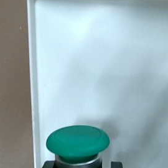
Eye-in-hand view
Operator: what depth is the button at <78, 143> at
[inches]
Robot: 5.5
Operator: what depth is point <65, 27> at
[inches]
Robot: 8.0
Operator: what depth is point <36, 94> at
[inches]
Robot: 8.7
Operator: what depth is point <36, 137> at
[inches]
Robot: 9.2
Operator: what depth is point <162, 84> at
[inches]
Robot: 7.8
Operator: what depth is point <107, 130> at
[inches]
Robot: 8.6
